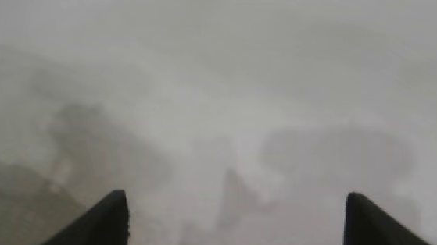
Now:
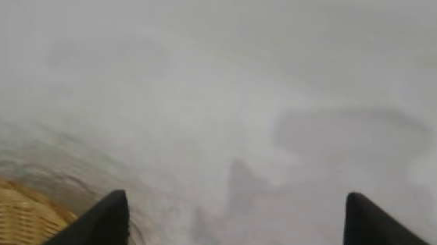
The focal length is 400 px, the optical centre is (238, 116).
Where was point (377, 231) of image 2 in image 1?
on the gripper
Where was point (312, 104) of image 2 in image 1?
[284, 133]
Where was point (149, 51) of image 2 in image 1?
[125, 83]
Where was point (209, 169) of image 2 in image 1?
[185, 200]
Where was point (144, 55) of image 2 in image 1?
[119, 87]
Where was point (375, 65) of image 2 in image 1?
[343, 94]
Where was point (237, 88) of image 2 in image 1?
[211, 118]
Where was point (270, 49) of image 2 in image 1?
[242, 80]
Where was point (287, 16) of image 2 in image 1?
[258, 48]
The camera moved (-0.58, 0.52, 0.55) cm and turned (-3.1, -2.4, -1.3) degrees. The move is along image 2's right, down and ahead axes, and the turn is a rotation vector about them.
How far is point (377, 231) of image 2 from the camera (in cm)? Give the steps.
In image 1: it moves with the camera, so can't triangulate
Depth by eye ≈ 9.7 cm
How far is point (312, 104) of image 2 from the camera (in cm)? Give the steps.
In image 1: (284, 133)
Lens distortion: small
Corrected for the turn = (284, 133) rotated by (3.1, 2.4, 1.3) degrees = (301, 113)
Shift in x = 301 − 312 = -11 px
Pixels from centre = 301 − 238 = 63 px
Depth = (focal length × move right − pixels from centre × move ahead) / shift = (400 × (-0.58) − 63 × 0.55) / (-11) = (-232 − 34.65) / (-11) = -266.65 / (-11) = 24.2 cm
